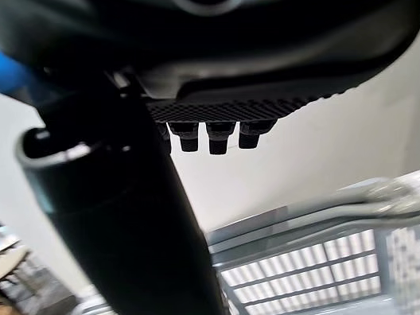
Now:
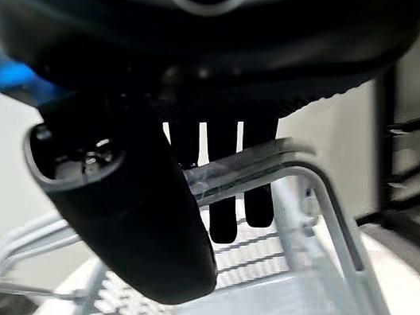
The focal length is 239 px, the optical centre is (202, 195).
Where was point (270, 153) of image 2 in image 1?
moved
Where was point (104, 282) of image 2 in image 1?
hidden
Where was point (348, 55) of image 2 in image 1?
on the gripper
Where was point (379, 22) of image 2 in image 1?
on the gripper
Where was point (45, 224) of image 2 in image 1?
hidden
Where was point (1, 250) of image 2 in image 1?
hidden
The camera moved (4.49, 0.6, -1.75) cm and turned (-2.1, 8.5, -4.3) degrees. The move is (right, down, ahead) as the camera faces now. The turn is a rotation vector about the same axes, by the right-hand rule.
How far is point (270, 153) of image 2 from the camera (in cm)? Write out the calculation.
Match in image 1: it moved, so can't triangulate
Depth ≈ 9.3 cm
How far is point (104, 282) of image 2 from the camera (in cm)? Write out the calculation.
Match in image 1: hidden, so can't triangulate
Depth ≈ 28.4 cm
